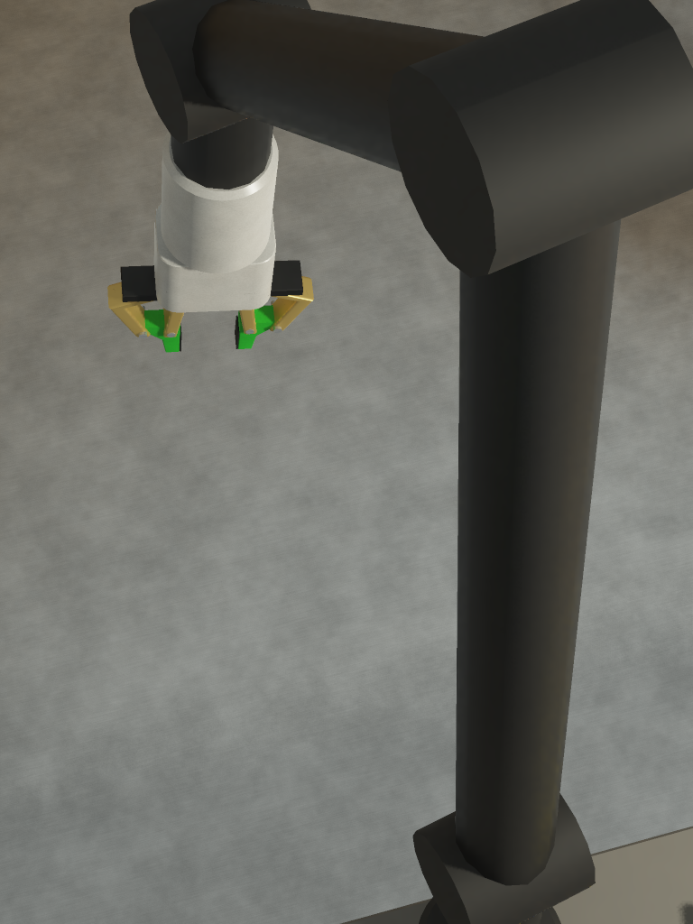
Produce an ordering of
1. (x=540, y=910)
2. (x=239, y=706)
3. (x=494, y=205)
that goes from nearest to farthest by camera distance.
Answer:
(x=494, y=205), (x=540, y=910), (x=239, y=706)

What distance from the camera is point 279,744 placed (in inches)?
74.82

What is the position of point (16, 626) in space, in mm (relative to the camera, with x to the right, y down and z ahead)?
(-355, 177, 1982)

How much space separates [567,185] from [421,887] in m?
1.425

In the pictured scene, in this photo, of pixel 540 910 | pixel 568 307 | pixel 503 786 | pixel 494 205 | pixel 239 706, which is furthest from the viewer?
pixel 239 706

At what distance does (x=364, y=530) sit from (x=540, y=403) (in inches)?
58.62

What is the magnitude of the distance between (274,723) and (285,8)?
1.299 m

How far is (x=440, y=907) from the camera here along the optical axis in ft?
2.891

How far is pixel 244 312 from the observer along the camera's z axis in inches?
38.17

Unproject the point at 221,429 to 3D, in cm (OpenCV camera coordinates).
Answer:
(-14.4, -3.7, 212.1)

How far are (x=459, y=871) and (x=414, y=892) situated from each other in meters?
1.005

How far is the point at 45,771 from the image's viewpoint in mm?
1887

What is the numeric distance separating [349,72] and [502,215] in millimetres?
133

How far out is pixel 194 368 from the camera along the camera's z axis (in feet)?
7.122

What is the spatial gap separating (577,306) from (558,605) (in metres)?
0.162

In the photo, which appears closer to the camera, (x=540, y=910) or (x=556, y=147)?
(x=556, y=147)

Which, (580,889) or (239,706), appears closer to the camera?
(580,889)

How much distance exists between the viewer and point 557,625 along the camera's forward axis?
2.189ft

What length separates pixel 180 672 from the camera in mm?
1948

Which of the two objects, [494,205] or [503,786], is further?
[503,786]

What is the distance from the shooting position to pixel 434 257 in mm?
2260

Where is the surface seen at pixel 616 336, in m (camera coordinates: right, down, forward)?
(0.321, -0.150, 2.189)

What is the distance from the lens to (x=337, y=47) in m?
0.603
